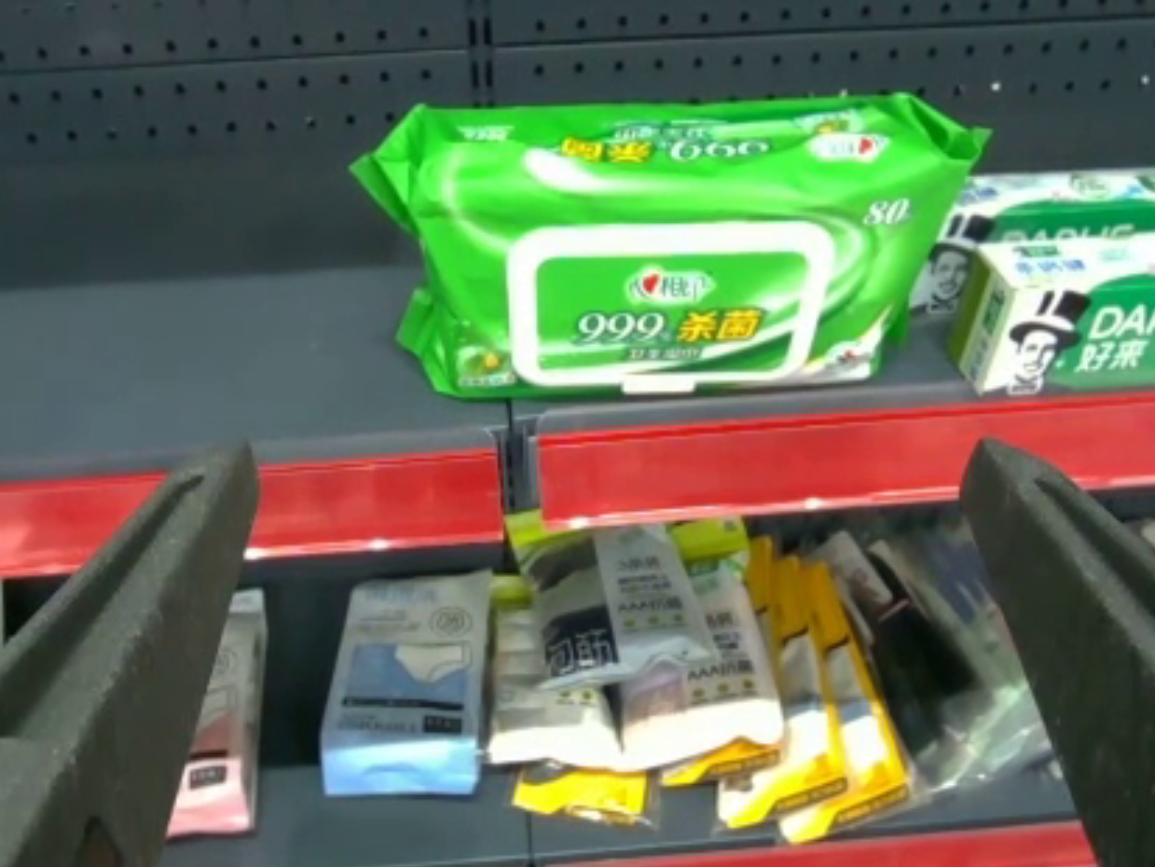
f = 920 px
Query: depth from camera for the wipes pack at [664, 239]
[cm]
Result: 27.0 cm
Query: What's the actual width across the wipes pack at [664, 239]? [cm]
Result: 9.4 cm
